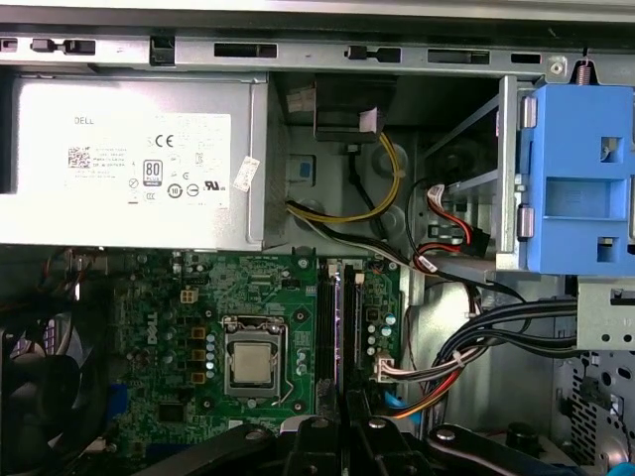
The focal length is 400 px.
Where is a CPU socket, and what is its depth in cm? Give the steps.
Location: (254, 344)
Opposite edges: (254, 316), (254, 398)
Size in pixels = 398 - 316 = 82 px
Physical size ~ 6.6 cm
Depth = focal length * physical size / size in pixels = 400 * 6.6 / 82 = 32.2 cm
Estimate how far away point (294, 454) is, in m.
0.089
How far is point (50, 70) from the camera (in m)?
0.174
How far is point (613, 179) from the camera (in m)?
0.167
